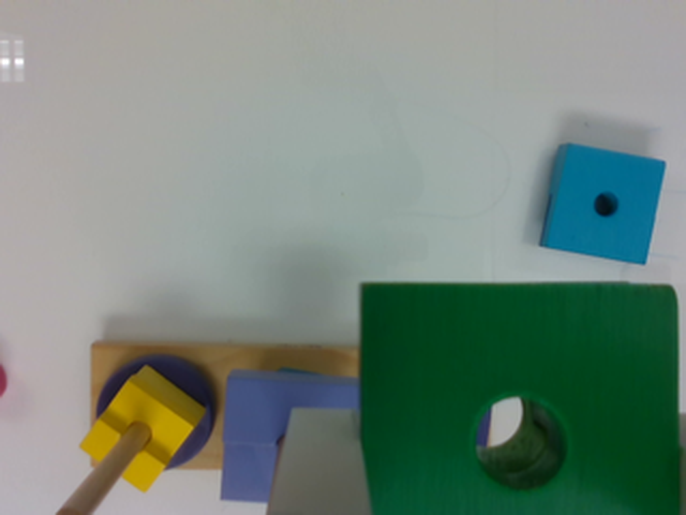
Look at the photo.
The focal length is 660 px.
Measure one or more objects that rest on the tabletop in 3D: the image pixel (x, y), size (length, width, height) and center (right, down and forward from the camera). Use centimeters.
1. blue cube block: [603, 202], [7.0, 7.0, 2.3], [17.4, -3.6, 45.4] cm

